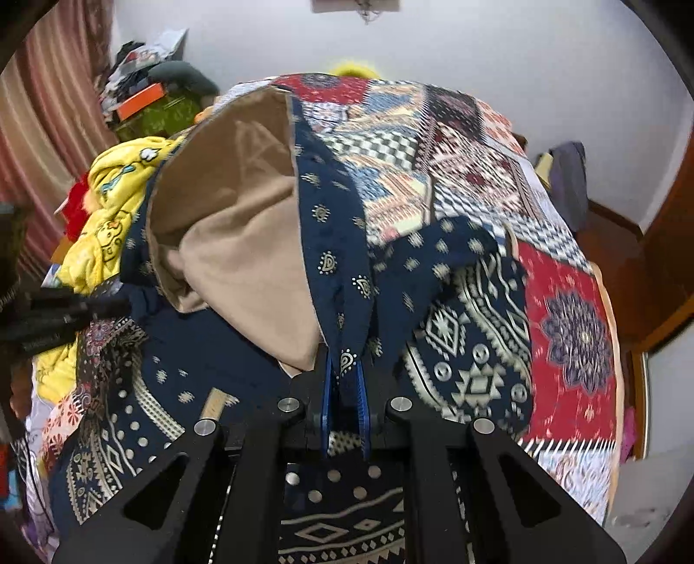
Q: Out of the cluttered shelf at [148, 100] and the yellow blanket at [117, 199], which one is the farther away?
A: cluttered shelf
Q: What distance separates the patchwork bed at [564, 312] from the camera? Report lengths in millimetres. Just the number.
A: 190
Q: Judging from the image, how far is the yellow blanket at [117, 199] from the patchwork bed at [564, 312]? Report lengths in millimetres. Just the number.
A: 681
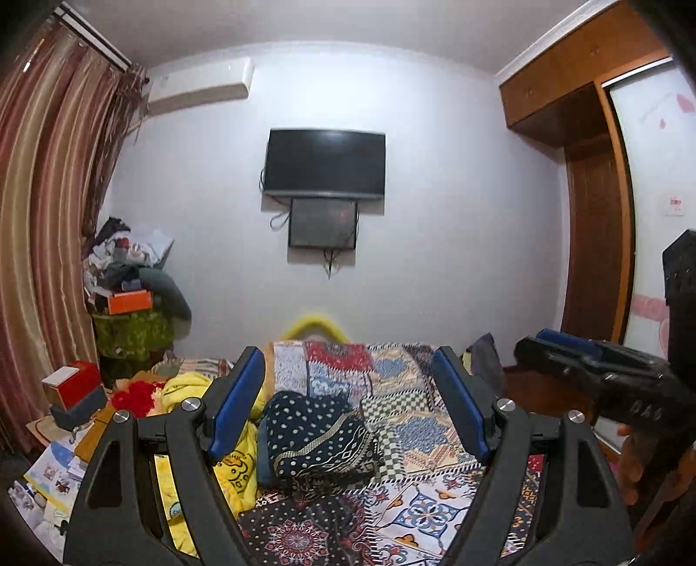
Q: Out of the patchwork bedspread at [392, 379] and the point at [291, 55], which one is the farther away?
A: point at [291, 55]
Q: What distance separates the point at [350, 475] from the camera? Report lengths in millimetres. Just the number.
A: 394
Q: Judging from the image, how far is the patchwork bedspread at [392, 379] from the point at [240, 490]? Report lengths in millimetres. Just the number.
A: 568
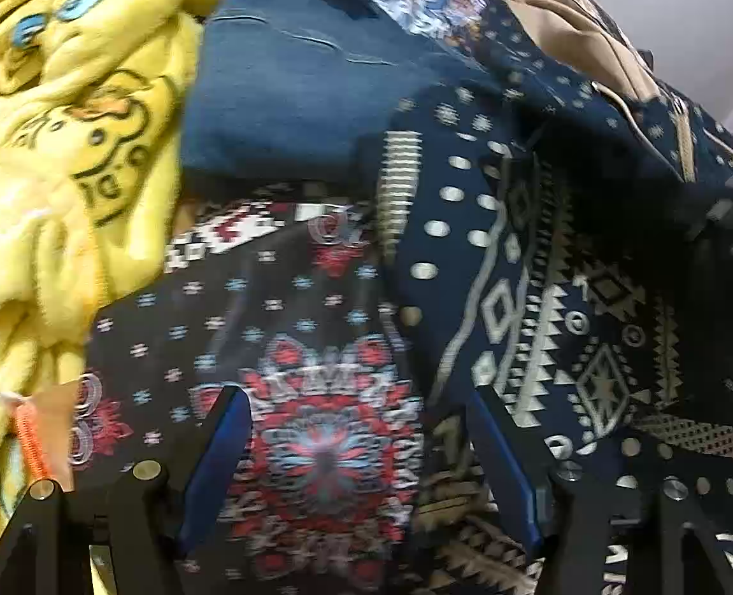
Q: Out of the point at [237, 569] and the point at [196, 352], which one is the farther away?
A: point at [196, 352]
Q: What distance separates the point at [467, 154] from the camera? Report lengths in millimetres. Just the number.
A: 173
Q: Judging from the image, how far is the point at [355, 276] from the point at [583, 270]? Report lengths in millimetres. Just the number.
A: 109
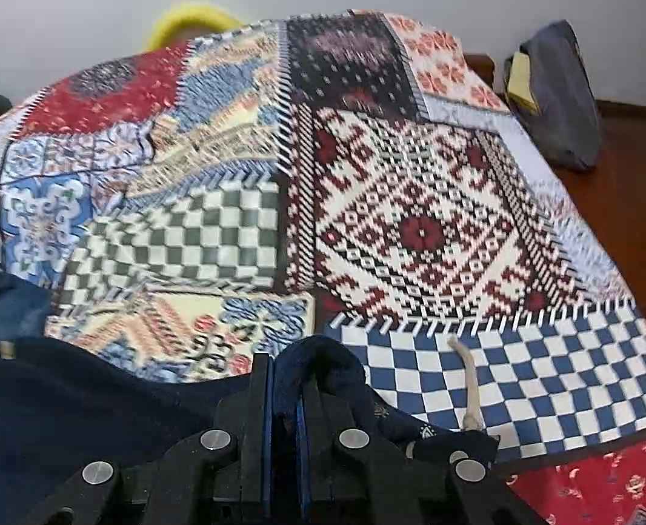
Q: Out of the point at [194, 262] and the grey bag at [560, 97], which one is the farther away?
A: grey bag at [560, 97]
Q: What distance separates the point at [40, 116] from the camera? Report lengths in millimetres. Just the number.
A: 370
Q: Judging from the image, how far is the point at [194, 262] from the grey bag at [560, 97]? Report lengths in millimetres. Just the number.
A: 1164
